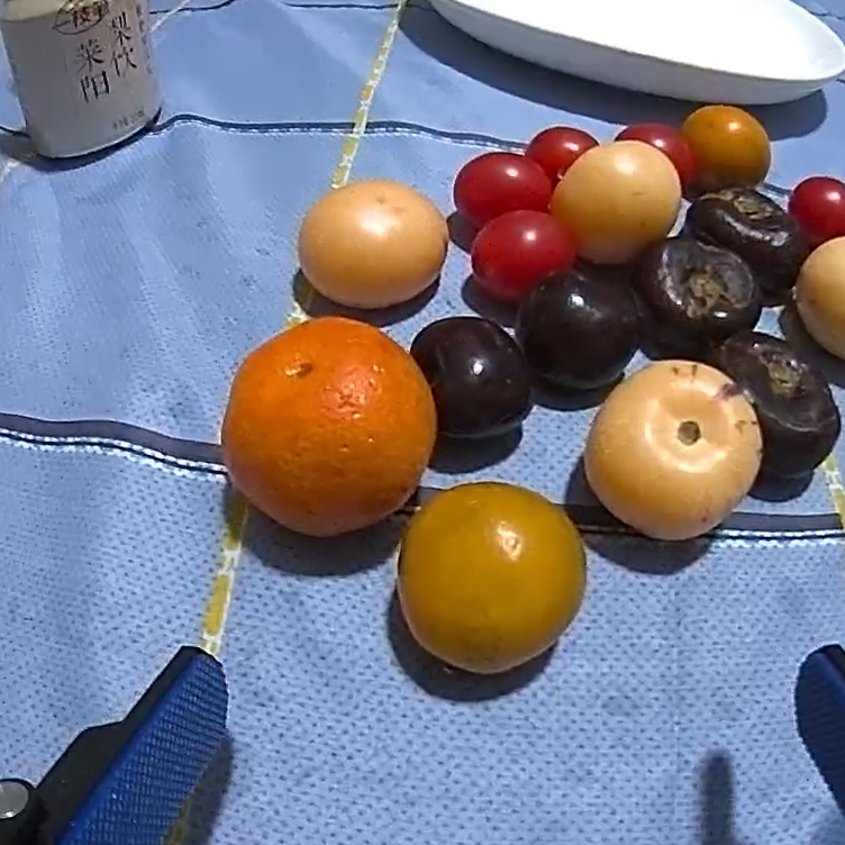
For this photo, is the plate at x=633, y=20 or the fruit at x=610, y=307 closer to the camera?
fruit
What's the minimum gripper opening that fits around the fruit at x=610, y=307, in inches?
1.3
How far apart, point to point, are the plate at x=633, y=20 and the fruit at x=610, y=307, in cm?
30.4
